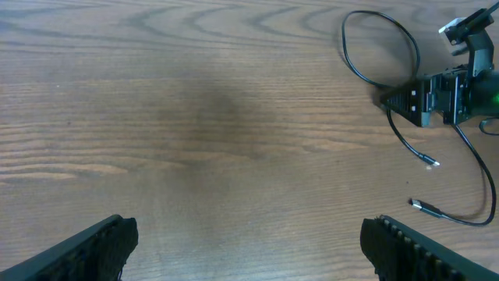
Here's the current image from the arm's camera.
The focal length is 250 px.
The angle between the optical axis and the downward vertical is 22°.
